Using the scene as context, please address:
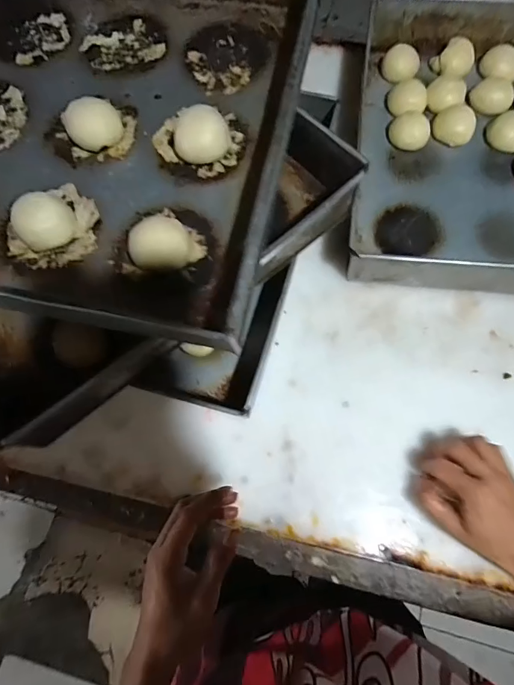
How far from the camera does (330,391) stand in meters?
0.443

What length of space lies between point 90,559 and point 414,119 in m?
1.412

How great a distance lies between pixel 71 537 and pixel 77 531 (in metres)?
0.025

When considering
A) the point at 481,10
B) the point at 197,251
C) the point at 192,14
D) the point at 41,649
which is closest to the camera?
the point at 197,251

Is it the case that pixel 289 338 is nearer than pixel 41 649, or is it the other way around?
pixel 289 338

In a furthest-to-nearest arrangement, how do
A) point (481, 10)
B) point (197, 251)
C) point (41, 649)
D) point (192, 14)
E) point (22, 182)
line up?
point (41, 649) → point (481, 10) → point (192, 14) → point (22, 182) → point (197, 251)

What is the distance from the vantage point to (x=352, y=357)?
0.455 meters

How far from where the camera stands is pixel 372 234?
0.507 meters

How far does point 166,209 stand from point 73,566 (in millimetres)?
1277

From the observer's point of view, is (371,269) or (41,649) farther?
(41,649)

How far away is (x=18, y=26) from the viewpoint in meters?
0.441

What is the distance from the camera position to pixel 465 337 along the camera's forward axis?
1.505ft

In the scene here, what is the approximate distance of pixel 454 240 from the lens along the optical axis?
0.496 m

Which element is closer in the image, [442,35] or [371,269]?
[371,269]

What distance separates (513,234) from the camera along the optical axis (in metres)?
0.479

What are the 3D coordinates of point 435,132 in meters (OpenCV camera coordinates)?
(0.251, -0.294, 0.541)

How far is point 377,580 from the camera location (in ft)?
1.299

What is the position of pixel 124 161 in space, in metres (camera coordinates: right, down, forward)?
(-0.129, -0.176, 0.375)

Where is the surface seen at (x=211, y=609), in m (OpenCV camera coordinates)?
(-0.036, 0.210, 0.301)

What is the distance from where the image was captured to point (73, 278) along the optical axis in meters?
0.331

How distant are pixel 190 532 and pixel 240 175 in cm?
32.0

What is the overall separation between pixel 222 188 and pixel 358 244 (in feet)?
0.717

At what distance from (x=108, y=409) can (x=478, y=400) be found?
42.2 centimetres
